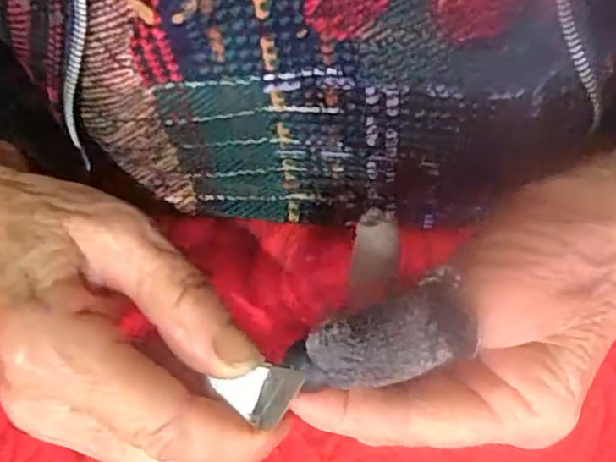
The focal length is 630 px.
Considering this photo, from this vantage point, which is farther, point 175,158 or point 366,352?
point 175,158

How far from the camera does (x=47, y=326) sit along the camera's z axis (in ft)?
0.521

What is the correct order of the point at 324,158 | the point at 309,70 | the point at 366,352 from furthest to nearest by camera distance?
the point at 324,158 > the point at 309,70 > the point at 366,352

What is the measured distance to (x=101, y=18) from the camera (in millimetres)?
215

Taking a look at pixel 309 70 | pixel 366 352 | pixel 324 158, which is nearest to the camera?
pixel 366 352

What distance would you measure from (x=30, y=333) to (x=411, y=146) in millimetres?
144

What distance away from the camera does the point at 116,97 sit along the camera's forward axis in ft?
0.738

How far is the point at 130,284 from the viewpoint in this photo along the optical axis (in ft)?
0.579

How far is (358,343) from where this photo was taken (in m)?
0.169

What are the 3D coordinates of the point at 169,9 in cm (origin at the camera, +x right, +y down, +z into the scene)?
(-3.9, -6.1, 18.6)

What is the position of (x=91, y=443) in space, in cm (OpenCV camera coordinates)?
(-6.1, 6.1, 17.1)

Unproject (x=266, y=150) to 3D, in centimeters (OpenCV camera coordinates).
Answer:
(-1.6, -3.0, 25.0)

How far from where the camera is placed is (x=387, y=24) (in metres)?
0.200

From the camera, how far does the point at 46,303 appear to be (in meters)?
0.163

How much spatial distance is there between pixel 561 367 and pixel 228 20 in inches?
5.63

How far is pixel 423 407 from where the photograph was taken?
17.5 cm

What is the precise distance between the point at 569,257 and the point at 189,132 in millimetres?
142

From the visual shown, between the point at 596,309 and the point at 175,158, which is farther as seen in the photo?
the point at 175,158

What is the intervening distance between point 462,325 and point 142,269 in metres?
0.090

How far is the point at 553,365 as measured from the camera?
17.4 cm

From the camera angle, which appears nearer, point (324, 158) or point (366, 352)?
point (366, 352)

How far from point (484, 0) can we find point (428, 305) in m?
0.087
